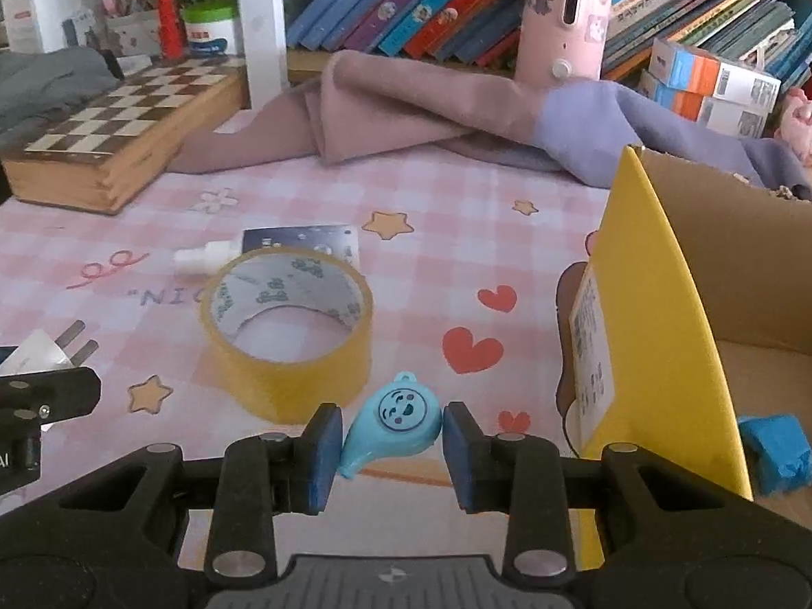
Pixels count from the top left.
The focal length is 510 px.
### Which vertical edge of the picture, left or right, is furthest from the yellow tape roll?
Right.

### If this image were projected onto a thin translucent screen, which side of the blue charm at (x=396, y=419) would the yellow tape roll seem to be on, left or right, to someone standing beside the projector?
Left.

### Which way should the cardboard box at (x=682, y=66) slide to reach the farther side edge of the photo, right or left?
Left.

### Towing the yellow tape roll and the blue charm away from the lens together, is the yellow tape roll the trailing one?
No.

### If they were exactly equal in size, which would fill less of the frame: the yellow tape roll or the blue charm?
The yellow tape roll.

